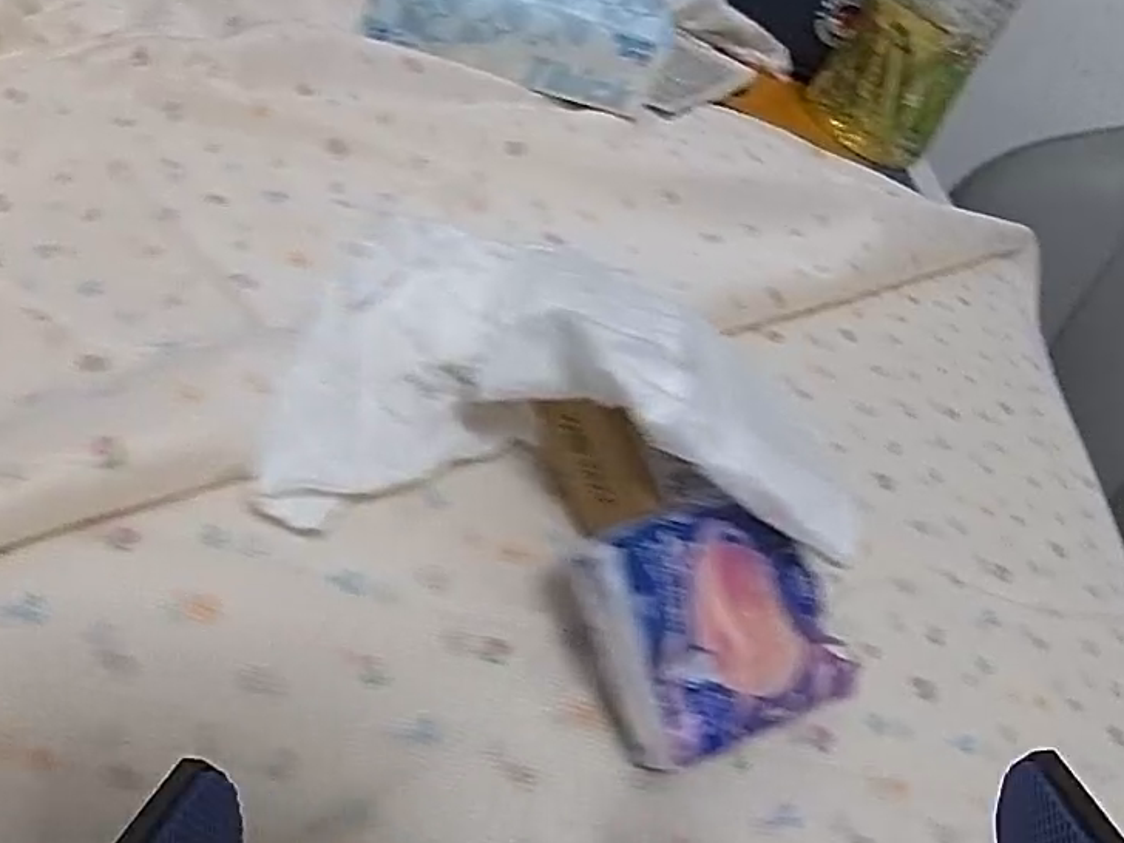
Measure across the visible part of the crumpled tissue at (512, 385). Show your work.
Actual size ~ 12.2 cm
Endpoints: (279, 371), (786, 403)
Apparent size = sqrt((786 - 279)**2 + (403 - 371)**2) = 508 px
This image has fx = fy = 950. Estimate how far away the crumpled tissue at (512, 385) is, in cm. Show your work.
Depth = focal length * actual size / apparent size = 950 * 12.2 / 508 = 22.8 cm
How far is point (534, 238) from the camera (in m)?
0.331
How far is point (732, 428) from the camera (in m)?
0.203
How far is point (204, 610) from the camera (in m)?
0.187
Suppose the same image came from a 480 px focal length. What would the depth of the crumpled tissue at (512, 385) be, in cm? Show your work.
Depth = focal length * actual size / apparent size = 480 * 12.2 / 508 = 11.5 cm
